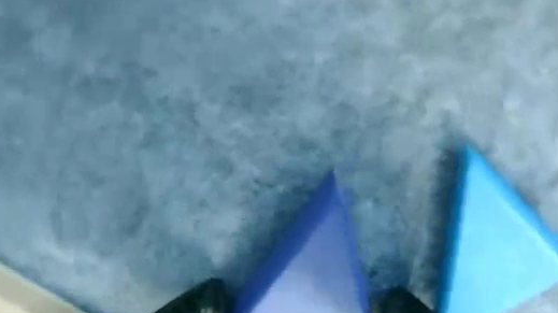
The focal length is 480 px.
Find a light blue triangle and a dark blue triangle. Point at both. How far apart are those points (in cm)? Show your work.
Light blue triangle: at (491, 243), depth ≈ 9.7 cm
Dark blue triangle: at (303, 292), depth ≈ 10.5 cm
Gap in the image plane ≈ 3.8 cm
Depth gap = 10.5 - 9.7 = 0.8 cm
Total distance = sqrt(gap in the image plane^2 + depth gap^2) = sqrt(3.8^2 + 0.8^2) = 3.9 cm
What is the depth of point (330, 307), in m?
0.107
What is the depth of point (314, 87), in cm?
9.1
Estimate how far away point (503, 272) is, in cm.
10.0
